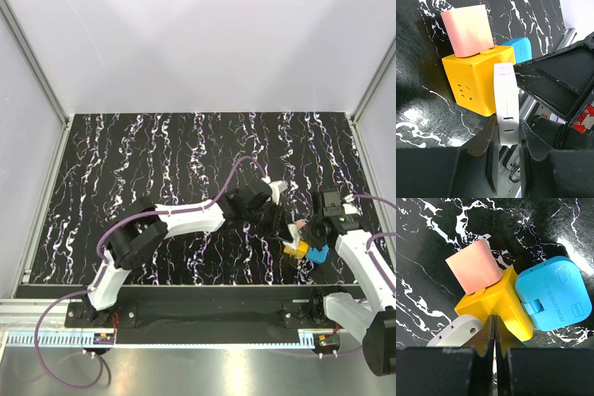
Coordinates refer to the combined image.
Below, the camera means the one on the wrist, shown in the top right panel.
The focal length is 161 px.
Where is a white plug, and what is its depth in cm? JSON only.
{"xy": [505, 90], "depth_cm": 11.7}
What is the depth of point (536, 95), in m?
0.149
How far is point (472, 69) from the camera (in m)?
0.143
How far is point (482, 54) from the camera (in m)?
0.159
